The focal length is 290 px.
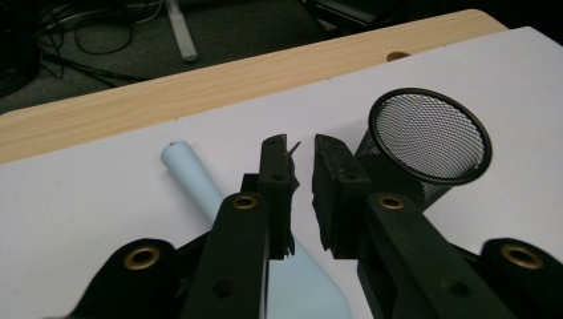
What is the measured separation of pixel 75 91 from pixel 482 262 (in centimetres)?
148.6

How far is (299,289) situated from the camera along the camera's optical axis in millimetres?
199

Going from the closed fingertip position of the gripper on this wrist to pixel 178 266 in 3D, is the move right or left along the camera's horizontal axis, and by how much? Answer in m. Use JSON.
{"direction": "left", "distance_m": 0.033}

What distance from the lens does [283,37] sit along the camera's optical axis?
1496 millimetres

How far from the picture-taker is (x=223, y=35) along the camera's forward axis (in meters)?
1.469

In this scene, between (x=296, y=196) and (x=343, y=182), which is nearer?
(x=343, y=182)

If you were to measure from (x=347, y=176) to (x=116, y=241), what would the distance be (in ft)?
0.791

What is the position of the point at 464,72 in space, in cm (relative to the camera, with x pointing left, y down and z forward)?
(-25.9, -12.4, 40.5)

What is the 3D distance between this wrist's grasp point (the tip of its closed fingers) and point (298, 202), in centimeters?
17.4

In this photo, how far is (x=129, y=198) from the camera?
271mm

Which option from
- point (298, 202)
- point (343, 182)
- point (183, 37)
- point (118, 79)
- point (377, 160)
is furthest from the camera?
point (183, 37)

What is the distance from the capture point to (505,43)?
0.451 m

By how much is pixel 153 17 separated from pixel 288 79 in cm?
144.1

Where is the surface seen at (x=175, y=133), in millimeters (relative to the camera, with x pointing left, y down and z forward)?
(116, -29, 317)

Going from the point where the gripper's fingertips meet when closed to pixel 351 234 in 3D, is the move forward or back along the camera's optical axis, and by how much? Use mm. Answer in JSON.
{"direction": "back", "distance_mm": 25}

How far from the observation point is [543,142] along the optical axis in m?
0.345

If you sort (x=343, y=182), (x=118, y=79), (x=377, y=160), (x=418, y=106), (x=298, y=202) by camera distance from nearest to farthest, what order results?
(x=343, y=182) < (x=377, y=160) < (x=418, y=106) < (x=298, y=202) < (x=118, y=79)

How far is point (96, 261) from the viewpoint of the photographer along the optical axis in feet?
0.783

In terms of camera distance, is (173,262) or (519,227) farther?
(519,227)

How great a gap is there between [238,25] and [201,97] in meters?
1.310

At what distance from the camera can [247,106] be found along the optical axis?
0.345 metres

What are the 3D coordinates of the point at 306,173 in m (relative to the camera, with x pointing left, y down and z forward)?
(-0.026, 0.014, 0.300)

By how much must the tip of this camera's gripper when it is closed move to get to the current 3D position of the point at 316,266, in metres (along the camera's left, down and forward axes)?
(-0.016, 0.077, 0.100)

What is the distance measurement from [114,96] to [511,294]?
1.376 ft

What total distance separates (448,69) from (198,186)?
37.5 cm

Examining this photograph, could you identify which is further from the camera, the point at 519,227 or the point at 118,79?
the point at 118,79

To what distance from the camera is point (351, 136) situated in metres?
0.331
